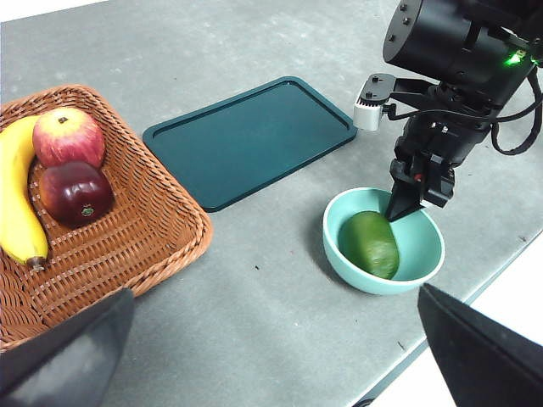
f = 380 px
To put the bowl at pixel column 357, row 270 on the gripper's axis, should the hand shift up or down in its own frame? down
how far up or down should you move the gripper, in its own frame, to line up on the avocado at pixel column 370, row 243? 101 mm down
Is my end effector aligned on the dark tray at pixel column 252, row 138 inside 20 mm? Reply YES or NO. NO
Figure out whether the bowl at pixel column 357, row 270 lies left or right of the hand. right
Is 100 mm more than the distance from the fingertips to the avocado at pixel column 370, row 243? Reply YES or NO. NO
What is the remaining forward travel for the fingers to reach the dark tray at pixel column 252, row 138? about 410 mm
